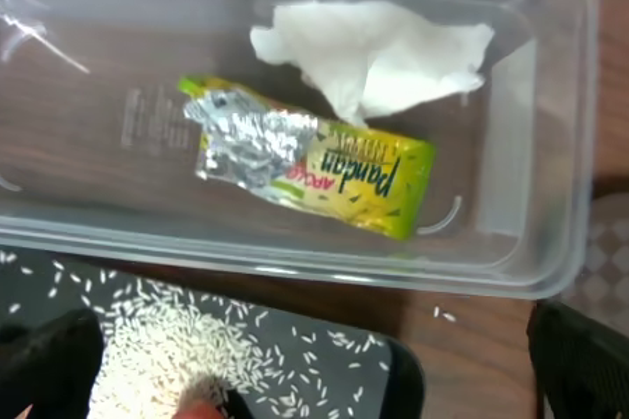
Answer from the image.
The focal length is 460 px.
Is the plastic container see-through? Yes, the plastic container is see-through.
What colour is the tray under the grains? The tray under the grains is black.
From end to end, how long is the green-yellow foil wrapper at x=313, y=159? 12.4 cm
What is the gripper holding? Nothing visible
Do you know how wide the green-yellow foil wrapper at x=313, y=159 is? 5.3 cm
